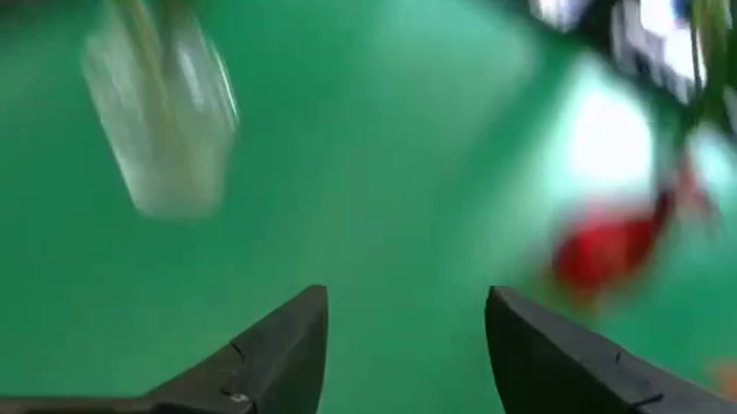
The surface at (x=404, y=413) lies at roughly 0.275 m from the camera.
From the look of it, the surface at (x=533, y=51) is 0.561 m from the camera.
The straight-line distance between the surface at (x=232, y=258) and the surface at (x=371, y=206) is 0.112 m.
Between the surface at (x=232, y=258) and the surface at (x=470, y=314), the lens is nearest to the surface at (x=470, y=314).
Relative to the camera, the surface at (x=458, y=15) sits at a depth of 0.562 m.
